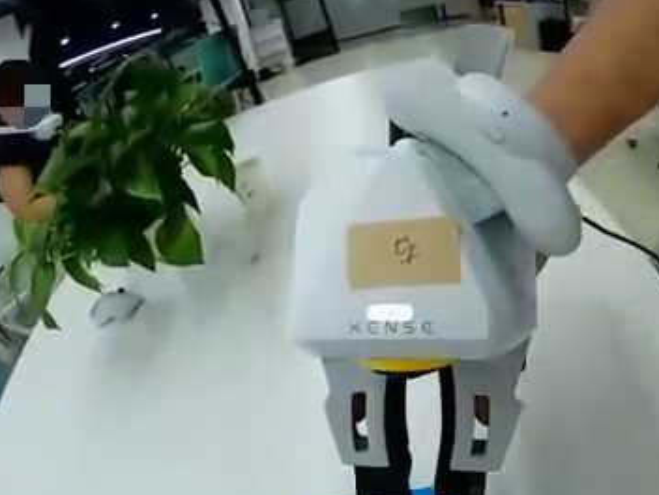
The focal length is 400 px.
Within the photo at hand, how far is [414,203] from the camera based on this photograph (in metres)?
0.09

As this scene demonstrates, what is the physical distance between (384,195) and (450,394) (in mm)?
93

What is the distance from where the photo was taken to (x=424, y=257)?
8.5cm

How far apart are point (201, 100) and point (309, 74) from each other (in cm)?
487.8

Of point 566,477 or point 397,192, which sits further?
point 566,477

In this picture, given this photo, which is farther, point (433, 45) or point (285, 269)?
point (433, 45)

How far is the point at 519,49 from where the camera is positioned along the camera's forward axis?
167.57 inches

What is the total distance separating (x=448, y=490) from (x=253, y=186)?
2.037 ft

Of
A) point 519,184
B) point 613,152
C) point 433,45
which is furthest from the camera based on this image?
point 433,45

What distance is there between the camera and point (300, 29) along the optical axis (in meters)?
5.66

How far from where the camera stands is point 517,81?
3.17 meters

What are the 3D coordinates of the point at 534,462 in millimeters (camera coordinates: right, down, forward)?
(145, 153, 226)

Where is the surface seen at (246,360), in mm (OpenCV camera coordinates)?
(-95, 121, 421)

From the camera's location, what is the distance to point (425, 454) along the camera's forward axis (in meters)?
0.27

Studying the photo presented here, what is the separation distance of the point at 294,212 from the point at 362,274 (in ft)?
1.89

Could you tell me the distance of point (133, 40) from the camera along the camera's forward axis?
14.323 feet

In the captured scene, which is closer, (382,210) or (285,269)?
(382,210)

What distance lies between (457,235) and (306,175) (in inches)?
27.73

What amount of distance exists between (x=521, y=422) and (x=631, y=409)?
0.310 ft

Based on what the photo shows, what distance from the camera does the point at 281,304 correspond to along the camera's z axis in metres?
0.47

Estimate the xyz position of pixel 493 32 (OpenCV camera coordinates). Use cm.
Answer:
(39.5, -60.2, 89.3)

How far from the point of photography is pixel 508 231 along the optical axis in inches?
3.70

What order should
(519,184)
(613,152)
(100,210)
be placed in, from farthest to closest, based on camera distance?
(613,152)
(100,210)
(519,184)
